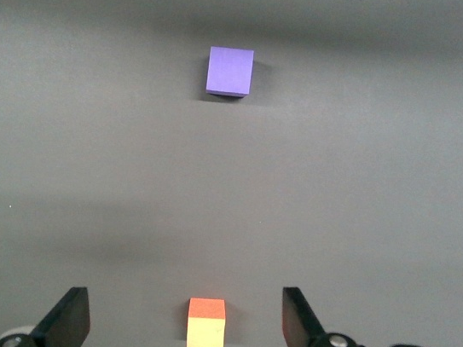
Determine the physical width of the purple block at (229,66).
approximately 2.4 inches

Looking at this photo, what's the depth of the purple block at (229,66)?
approximately 18.2 inches

